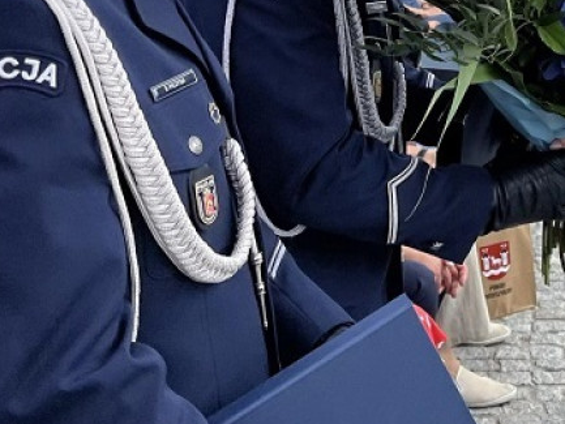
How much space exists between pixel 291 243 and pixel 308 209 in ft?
0.84

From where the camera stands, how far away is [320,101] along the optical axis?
2023 millimetres

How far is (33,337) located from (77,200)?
13cm

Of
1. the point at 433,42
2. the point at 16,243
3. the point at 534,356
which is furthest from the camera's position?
the point at 534,356

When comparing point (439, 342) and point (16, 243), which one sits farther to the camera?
point (439, 342)

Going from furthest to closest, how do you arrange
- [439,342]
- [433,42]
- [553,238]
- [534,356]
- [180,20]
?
[534,356] > [439,342] > [553,238] > [433,42] > [180,20]

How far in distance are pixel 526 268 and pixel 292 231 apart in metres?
2.60

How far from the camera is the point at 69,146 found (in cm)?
118

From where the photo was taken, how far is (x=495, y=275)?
15.5 feet

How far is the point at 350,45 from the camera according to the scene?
2084 millimetres

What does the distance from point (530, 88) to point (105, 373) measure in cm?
103

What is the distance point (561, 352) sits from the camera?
4.86 metres

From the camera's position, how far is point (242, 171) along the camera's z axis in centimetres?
149

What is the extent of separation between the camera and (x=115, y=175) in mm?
1227

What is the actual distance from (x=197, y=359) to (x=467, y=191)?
83cm

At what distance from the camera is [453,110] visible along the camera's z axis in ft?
5.81

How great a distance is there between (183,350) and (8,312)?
0.30 metres

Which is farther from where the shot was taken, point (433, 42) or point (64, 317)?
point (433, 42)

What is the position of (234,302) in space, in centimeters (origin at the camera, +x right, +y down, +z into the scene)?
(-6, 11, 149)

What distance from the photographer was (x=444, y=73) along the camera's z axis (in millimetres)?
2081

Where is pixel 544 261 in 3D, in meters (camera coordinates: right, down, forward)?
(0.58, 0.11, 2.70)

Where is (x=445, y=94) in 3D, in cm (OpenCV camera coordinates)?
(32, -23, 241)
